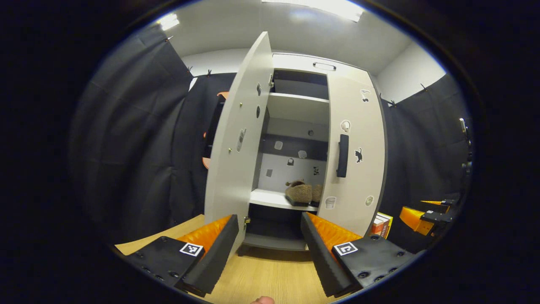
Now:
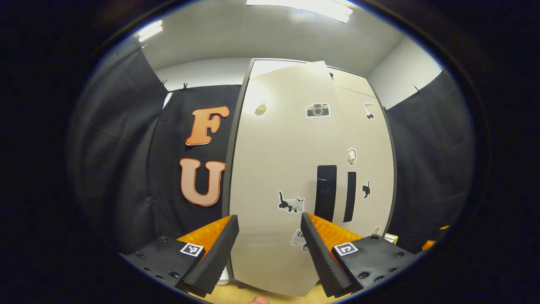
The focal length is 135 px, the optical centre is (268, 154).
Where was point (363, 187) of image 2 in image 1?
[354, 153]
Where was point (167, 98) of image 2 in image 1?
[193, 82]
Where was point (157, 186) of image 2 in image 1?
[178, 158]
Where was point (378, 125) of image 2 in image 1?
[371, 109]
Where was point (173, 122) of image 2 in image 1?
[198, 103]
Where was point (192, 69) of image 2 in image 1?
[214, 57]
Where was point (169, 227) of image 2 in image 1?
[184, 198]
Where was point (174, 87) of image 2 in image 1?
[199, 73]
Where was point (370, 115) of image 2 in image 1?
[365, 99]
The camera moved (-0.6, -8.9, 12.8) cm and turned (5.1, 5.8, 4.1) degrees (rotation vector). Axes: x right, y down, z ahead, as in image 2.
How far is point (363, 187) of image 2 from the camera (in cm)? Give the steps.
In image 1: (354, 153)
Lens distortion: too large to triangulate
Depth ~ 28.6 cm
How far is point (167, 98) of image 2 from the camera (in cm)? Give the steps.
In image 1: (193, 82)
Lens distortion: too large to triangulate
Depth ~ 84.9 cm
